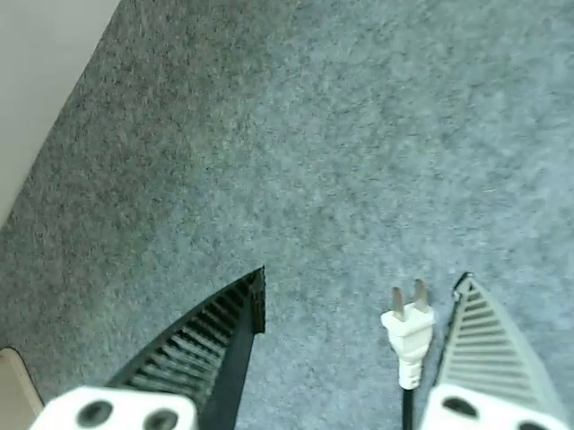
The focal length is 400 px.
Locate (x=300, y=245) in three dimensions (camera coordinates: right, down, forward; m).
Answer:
(0.007, 0.016, 0.214)

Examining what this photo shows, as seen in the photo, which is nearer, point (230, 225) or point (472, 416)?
point (472, 416)

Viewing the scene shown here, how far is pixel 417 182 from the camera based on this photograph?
7.22 inches

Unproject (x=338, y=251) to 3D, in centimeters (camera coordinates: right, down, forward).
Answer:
(2.6, 1.8, 20.4)

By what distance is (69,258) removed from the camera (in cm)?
30.4

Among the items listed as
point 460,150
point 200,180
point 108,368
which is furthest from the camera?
point 108,368

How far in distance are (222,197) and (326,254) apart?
0.07m

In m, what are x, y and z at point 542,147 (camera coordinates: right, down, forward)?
(0.101, -0.027, 0.161)

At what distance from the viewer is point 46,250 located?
316mm

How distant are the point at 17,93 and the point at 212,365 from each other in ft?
0.86

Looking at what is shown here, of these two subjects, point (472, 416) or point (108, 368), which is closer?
point (472, 416)

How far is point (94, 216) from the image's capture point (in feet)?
0.94

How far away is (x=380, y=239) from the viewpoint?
0.19m

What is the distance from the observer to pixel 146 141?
25.6cm

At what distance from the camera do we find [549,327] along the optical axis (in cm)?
16.7

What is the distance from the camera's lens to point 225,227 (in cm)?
23.5

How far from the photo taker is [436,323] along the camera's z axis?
18.7 cm

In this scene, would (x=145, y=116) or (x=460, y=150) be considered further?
(x=145, y=116)

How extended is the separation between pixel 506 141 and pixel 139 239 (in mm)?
218

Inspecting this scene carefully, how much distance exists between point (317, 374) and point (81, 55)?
0.25 metres

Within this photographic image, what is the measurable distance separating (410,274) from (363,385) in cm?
6.4

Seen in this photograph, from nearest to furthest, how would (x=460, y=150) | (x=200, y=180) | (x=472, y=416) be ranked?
(x=472, y=416)
(x=460, y=150)
(x=200, y=180)

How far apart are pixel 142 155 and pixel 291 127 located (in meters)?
0.11
